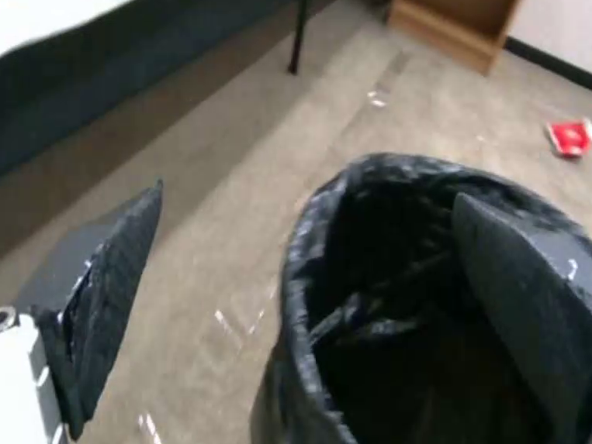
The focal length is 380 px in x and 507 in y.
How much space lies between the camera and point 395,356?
1.257 ft

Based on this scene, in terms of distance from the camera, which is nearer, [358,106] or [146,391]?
[146,391]

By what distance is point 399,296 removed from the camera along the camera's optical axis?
0.36 metres

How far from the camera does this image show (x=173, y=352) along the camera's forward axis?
48.4 centimetres

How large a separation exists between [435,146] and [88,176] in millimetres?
794

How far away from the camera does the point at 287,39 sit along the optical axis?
1.15 m

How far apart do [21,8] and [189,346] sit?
35.2 centimetres

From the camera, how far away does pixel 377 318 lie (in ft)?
1.22

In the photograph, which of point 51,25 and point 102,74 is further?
point 102,74

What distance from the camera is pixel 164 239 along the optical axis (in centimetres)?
58.5

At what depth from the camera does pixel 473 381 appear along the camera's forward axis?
0.35 metres

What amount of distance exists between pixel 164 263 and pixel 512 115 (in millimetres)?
1148

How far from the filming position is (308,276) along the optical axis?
0.737 ft

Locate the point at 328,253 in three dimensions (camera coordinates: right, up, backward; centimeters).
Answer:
(2.3, -1.7, -27.0)

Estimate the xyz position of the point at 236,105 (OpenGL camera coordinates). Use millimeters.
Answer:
(-138, 201, -862)

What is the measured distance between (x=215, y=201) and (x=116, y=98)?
29.0 centimetres

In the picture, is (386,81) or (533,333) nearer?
(533,333)
